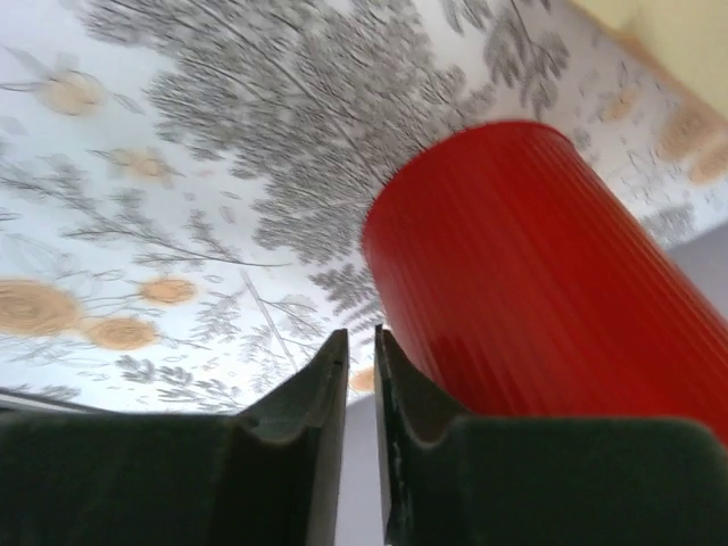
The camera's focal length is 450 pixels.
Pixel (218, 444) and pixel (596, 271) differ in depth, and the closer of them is pixel (218, 444).
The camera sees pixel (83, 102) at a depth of 12.6cm.
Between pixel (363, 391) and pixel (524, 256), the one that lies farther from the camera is pixel (363, 391).
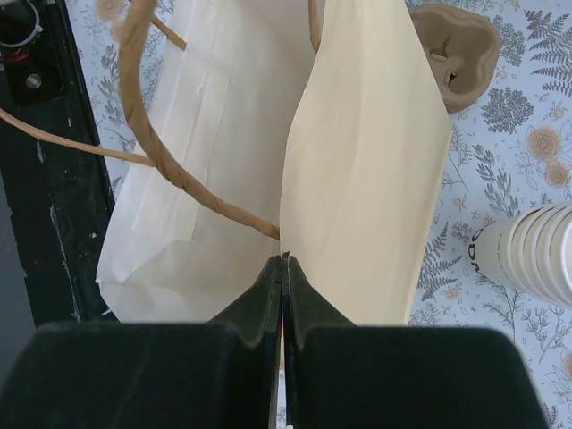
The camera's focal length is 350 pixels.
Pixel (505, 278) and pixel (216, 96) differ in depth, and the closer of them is pixel (216, 96).
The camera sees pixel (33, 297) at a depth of 42.3cm.
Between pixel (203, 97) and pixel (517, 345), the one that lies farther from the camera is pixel (517, 345).
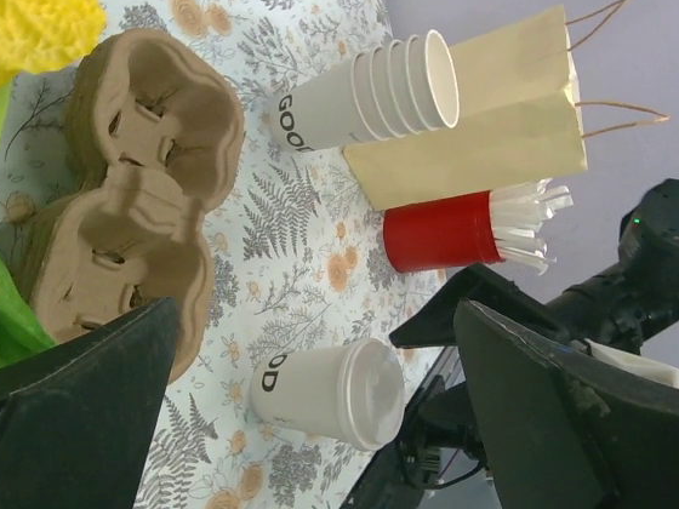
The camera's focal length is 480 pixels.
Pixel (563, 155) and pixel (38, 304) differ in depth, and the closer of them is pixel (38, 304).
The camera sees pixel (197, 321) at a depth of 29.4cm.
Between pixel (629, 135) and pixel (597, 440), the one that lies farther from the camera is pixel (629, 135).
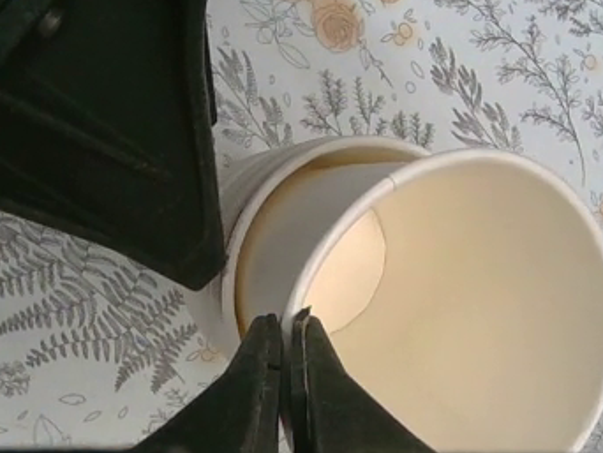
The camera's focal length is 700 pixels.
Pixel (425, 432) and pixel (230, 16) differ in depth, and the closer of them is pixel (425, 432).
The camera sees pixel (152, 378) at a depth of 35.7cm.
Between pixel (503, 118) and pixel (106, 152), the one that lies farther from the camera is pixel (503, 118).
